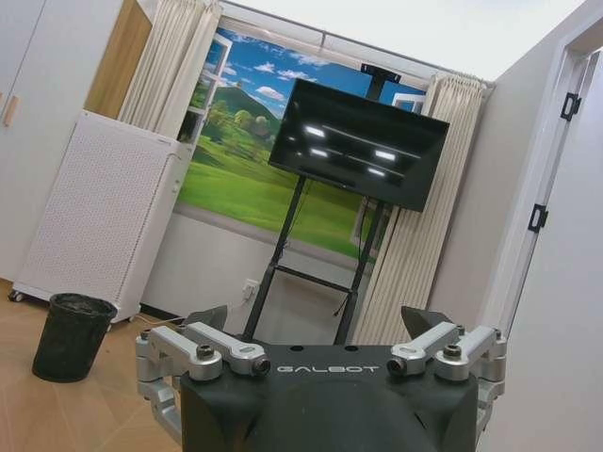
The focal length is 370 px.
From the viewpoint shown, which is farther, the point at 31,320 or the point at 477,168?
the point at 477,168

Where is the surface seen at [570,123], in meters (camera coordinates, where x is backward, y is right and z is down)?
(-1.530, 1.150, -0.445)

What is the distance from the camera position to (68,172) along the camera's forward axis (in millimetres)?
1878

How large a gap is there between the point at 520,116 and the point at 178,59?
6.547ft

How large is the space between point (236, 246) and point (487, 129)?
1708 millimetres

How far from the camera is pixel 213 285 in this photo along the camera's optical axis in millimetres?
2371

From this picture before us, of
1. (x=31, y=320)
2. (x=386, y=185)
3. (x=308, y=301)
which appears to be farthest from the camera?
(x=308, y=301)

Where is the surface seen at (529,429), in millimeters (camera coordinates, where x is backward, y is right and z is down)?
(-1199, 767, 660)

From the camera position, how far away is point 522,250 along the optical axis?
1483 mm

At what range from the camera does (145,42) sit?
229.7 centimetres

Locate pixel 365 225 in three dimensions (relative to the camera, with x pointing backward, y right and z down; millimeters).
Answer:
(-2369, 439, -25)

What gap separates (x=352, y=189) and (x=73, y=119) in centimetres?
156.2

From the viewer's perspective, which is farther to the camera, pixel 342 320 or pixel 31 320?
pixel 342 320

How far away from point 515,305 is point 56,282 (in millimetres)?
2129

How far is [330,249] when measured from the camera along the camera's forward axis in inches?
93.01

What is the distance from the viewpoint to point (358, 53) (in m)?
2.421

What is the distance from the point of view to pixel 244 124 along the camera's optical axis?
241.6 cm

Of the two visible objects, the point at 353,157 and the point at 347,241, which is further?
the point at 347,241

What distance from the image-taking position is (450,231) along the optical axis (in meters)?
2.258

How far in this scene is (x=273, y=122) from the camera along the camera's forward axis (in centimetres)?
241.2

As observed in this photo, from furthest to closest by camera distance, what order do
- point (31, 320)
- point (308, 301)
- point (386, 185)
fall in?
point (308, 301)
point (386, 185)
point (31, 320)

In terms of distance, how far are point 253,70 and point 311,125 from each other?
643mm

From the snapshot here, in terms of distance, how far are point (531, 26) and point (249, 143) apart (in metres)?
1.726
